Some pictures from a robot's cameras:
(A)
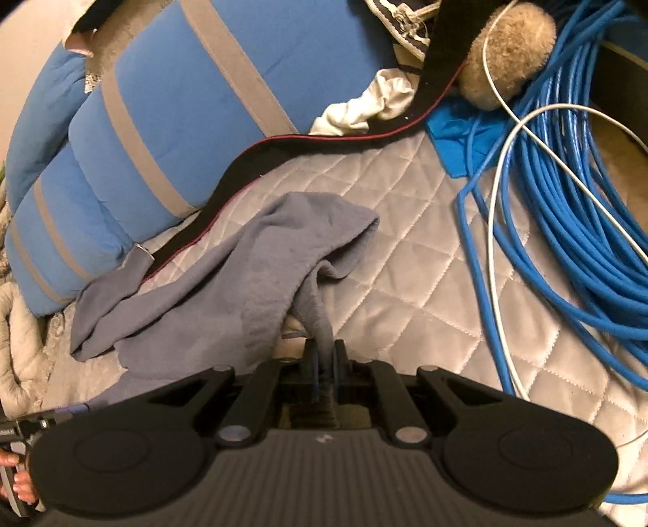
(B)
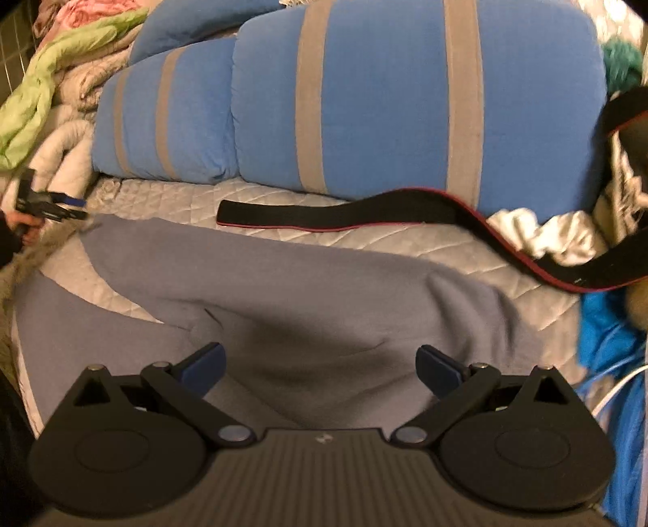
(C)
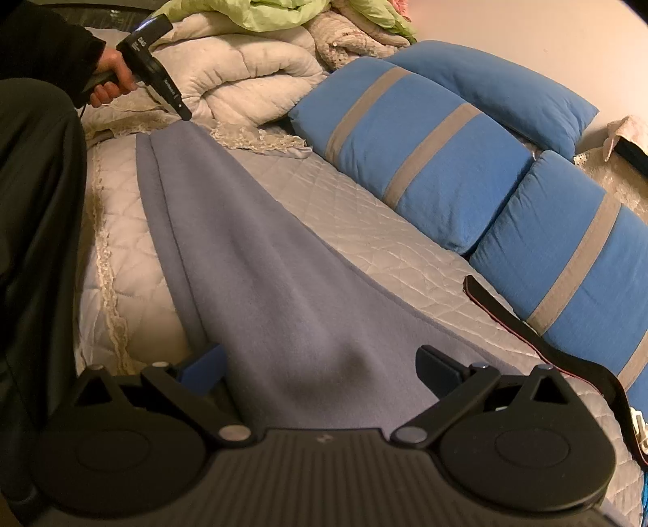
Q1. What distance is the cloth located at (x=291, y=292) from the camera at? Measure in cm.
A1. 21.1

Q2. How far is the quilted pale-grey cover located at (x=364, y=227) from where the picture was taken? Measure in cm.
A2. 45.6

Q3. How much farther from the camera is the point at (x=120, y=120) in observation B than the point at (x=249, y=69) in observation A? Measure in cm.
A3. 27.1

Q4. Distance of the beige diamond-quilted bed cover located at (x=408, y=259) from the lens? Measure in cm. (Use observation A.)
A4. 21.3

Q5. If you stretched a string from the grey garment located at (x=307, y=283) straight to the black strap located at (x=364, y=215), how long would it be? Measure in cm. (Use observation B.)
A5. 11.4

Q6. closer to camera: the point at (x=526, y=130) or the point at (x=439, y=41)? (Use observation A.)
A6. point at (x=526, y=130)

